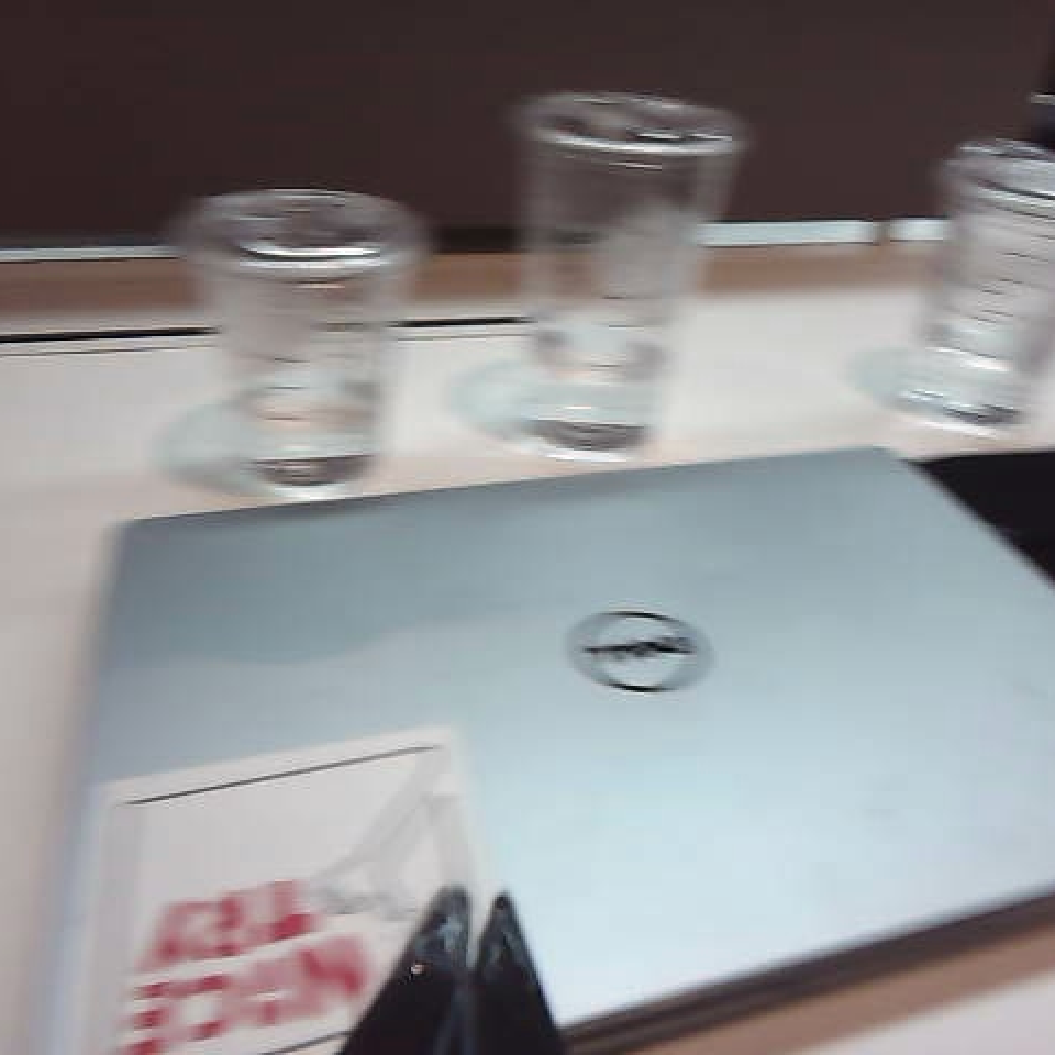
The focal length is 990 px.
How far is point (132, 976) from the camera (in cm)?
21.9
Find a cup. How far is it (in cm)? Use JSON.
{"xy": [304, 273], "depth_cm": 36.2}
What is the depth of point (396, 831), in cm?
25.6
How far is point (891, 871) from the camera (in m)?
0.256
